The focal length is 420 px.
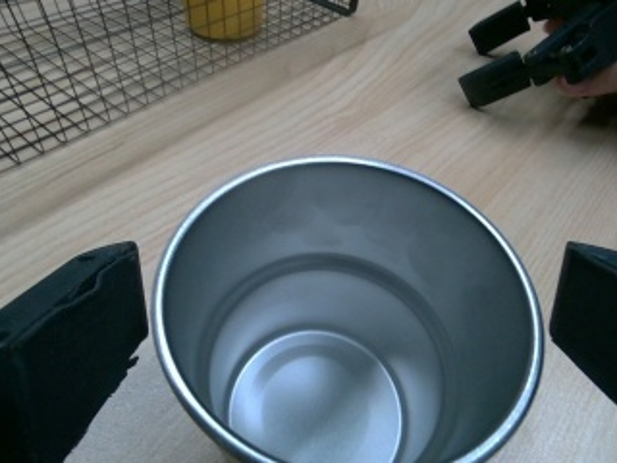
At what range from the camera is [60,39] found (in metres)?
0.306

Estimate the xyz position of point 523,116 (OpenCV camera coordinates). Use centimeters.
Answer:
(14.9, -7.9, 28.9)

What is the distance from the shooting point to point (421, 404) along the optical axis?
0.131 m

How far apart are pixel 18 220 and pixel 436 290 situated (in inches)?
7.48

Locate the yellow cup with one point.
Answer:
[226, 18]

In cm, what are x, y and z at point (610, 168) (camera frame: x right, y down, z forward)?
(18.7, -3.9, 25.8)

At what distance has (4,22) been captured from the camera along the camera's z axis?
1.017 ft

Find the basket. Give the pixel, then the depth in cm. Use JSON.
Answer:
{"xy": [14, 87], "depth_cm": 26.0}

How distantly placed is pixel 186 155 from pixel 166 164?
1.3 cm

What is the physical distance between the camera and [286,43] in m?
0.328

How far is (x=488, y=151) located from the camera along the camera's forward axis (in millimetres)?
260

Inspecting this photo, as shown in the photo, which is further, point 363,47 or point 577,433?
point 363,47

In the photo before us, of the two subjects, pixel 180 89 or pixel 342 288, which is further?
pixel 180 89

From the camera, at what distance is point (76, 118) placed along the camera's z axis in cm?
24.7

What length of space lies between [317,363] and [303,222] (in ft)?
0.178

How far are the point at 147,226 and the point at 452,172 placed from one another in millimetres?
169

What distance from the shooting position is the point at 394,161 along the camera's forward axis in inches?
9.68

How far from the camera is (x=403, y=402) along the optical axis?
0.137 meters

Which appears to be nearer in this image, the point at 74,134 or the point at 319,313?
the point at 319,313
